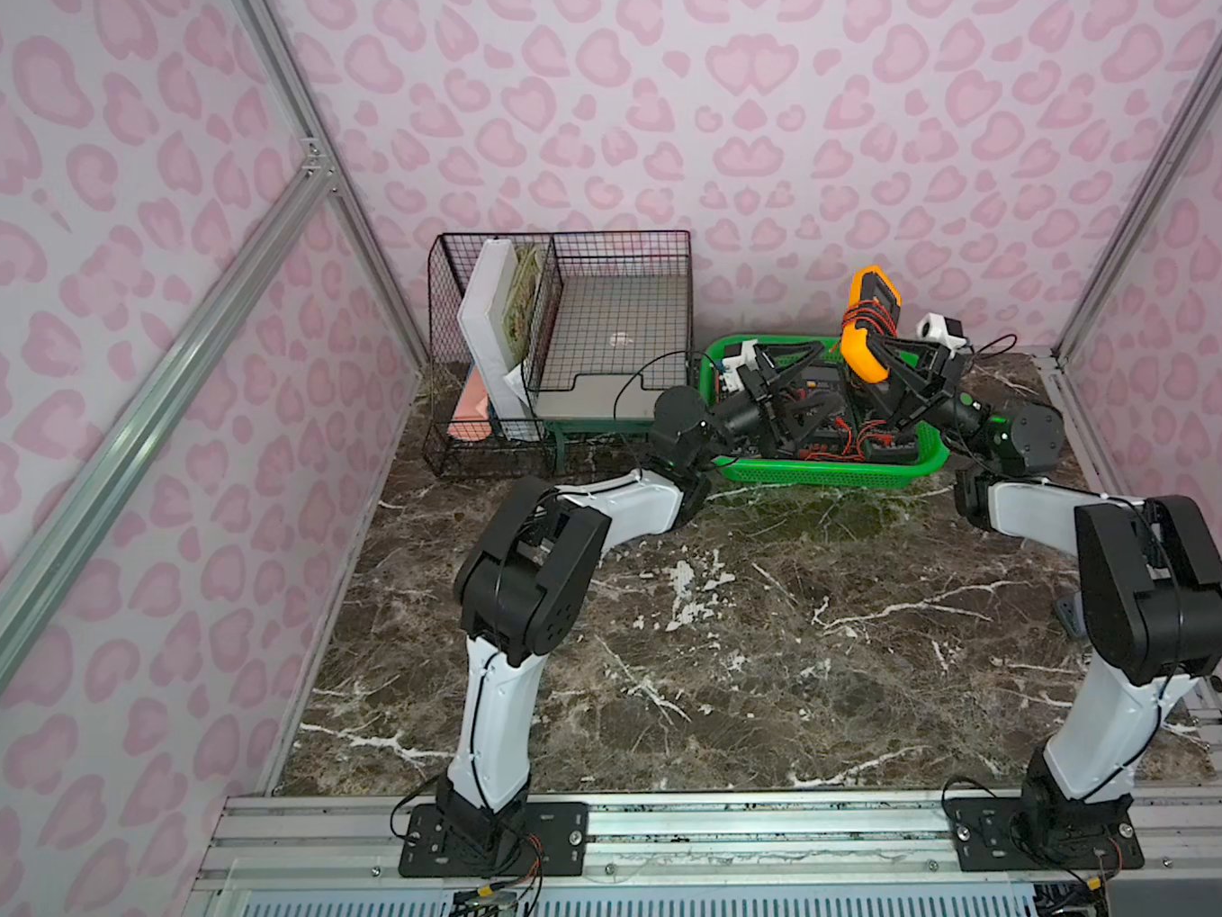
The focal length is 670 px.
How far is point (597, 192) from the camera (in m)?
1.026
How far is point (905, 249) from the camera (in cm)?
110.7
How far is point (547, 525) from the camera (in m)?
0.602
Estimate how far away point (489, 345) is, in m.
0.952
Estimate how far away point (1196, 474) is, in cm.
97.0
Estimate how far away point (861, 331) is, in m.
0.751
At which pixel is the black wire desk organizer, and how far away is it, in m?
(550, 332), 1.053 m
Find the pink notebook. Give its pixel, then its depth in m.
(469, 423), 1.045 m
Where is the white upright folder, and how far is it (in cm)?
(498, 316), 95.7 cm
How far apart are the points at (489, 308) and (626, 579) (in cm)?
42.2
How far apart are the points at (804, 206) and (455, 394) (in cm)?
67.1
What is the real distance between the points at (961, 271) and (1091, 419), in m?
0.359
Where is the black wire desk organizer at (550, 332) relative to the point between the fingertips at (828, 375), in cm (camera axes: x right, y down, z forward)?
-39.4, -8.0, 23.2
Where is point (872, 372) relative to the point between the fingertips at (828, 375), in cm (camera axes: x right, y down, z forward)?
3.8, -0.1, -6.3
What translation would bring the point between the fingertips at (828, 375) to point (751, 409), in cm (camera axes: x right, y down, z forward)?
-9.5, 4.1, -3.0
